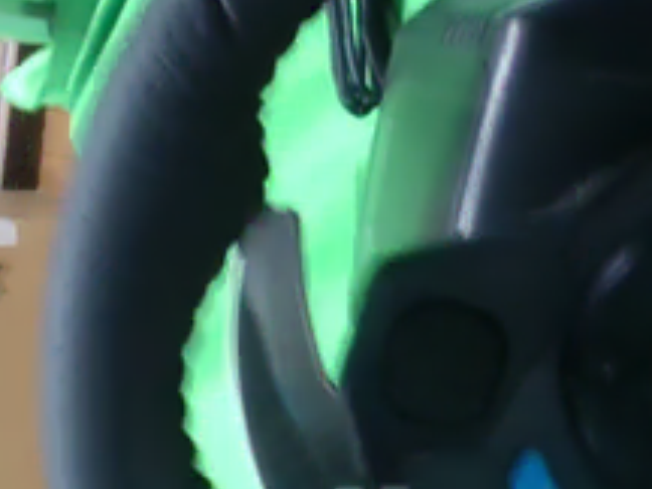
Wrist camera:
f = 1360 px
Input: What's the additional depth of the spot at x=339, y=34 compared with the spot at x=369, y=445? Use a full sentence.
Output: The range offset of the spot at x=339, y=34 beyond the spot at x=369, y=445 is 27.3 cm.
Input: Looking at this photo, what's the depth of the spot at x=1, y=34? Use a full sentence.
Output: The spot at x=1, y=34 sits 61.7 cm from the camera.
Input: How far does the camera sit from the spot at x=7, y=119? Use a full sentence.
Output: From the lens, the spot at x=7, y=119 is about 220.0 cm away.
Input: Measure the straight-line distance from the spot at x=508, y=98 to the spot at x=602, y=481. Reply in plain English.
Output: Straight-line distance, the spot at x=508, y=98 to the spot at x=602, y=481: 9.8 cm.
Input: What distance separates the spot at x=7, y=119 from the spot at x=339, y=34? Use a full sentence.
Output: Going straight from the spot at x=7, y=119 to the spot at x=339, y=34 covers 173.1 cm.
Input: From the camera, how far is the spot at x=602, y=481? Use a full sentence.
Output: The photo places the spot at x=602, y=481 at a depth of 28.4 cm.
